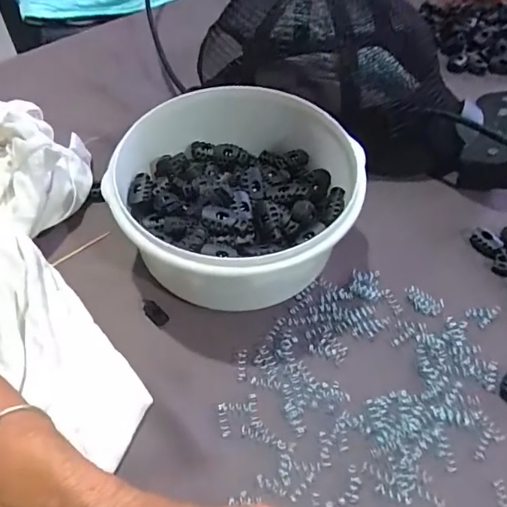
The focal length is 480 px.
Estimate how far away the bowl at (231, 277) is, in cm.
33.6
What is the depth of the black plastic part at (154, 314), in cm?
33.0
